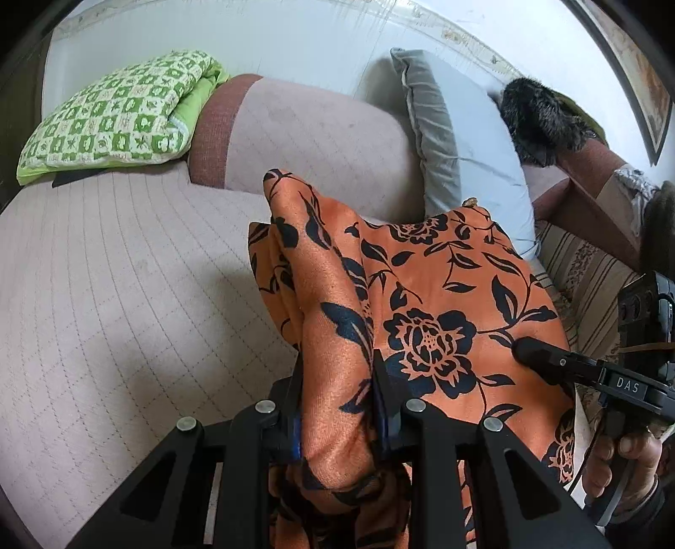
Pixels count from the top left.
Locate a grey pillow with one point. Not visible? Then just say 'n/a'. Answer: (467,152)
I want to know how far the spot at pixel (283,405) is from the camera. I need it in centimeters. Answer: 8.0
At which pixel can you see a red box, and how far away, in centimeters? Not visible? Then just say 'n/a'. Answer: n/a
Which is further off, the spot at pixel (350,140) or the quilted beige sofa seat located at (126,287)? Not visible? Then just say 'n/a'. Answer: spot at pixel (350,140)
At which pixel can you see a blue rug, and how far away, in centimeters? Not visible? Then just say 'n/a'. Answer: n/a
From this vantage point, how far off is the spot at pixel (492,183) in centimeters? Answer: 49.7
